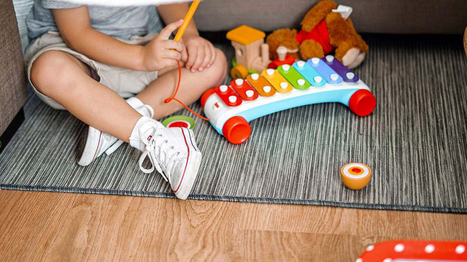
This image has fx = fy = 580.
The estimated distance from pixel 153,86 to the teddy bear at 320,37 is 1.6 feet.
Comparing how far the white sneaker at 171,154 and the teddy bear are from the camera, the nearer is the white sneaker.
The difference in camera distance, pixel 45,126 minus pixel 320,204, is 0.9 feet.
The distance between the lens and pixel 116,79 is 4.8 feet.
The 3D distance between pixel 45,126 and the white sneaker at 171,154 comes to 1.4 feet.
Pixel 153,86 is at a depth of 4.8 feet.
